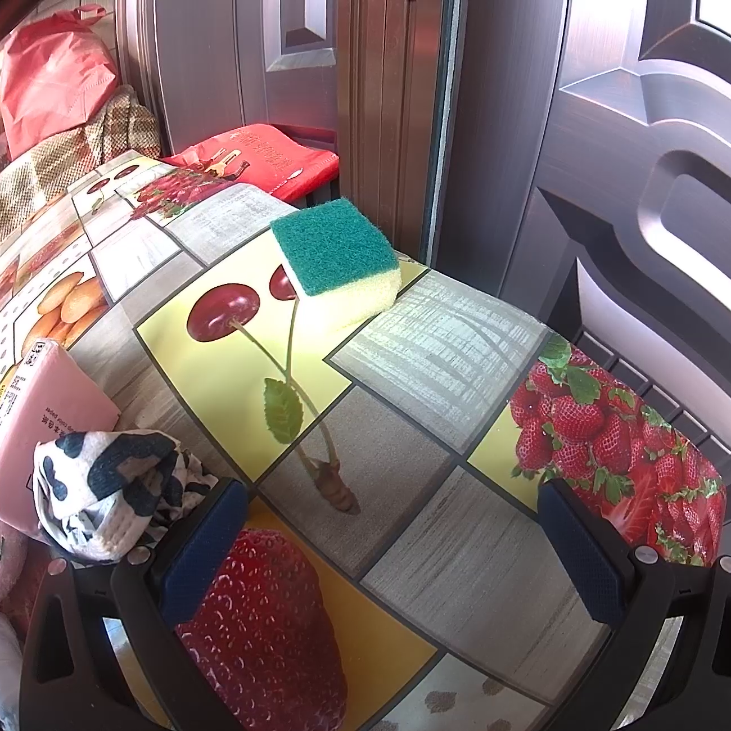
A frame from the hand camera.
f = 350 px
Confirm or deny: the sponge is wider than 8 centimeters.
no

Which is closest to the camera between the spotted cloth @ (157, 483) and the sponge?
the spotted cloth

